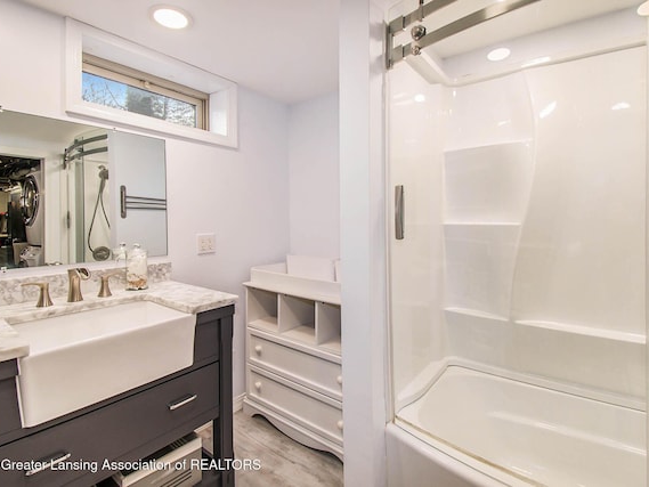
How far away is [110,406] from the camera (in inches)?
40.4

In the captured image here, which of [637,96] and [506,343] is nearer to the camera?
[637,96]

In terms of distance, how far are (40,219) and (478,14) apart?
191 cm

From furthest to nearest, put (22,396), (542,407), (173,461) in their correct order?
1. (542,407)
2. (173,461)
3. (22,396)

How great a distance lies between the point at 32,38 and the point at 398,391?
2147mm

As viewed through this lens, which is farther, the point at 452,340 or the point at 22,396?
the point at 452,340

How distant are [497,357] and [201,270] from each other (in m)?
1.76

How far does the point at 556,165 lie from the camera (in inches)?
56.0

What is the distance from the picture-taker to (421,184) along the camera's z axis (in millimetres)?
1495

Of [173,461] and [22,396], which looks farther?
[173,461]

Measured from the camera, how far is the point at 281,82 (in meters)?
2.09

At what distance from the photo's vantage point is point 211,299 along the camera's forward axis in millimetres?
1331

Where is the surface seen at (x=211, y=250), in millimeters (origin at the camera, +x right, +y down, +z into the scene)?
(-722, 44, 2013)

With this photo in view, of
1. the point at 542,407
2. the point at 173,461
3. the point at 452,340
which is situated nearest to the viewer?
the point at 173,461

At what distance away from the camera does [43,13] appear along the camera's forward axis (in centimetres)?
136

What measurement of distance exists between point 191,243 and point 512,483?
6.07 ft

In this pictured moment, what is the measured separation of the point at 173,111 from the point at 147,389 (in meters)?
1.66

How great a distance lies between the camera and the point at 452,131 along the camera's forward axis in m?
1.72

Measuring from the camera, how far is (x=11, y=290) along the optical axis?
1.28 meters

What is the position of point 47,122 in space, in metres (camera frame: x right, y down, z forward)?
(-1.20, -0.52, 1.37)

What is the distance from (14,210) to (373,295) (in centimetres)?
152

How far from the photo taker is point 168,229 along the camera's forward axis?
1810 mm

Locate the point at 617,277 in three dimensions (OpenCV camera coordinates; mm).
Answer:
(1241, 145, 1299)
